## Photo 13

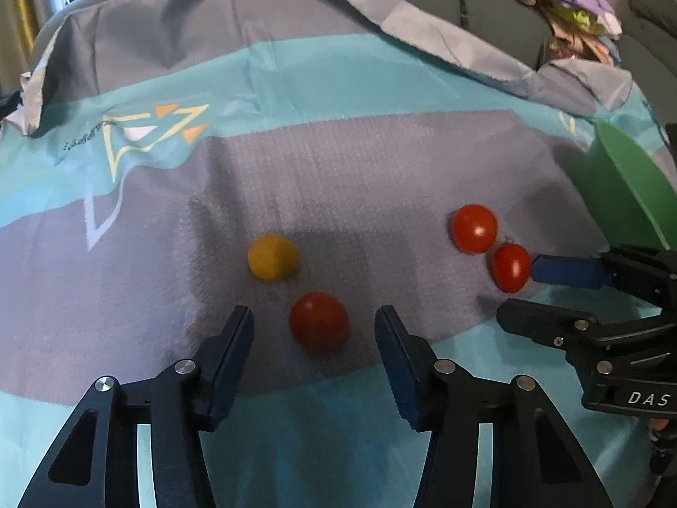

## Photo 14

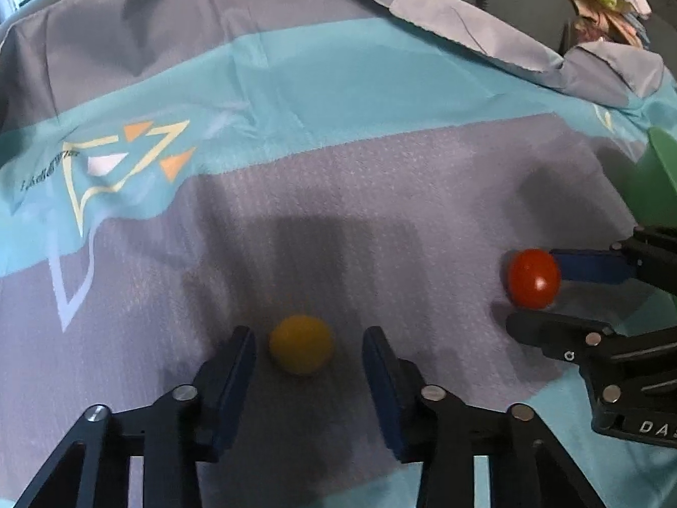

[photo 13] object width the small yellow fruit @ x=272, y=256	27 mm
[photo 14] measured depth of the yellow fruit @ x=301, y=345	118 mm
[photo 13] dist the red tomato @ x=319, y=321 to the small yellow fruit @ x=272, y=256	41 mm
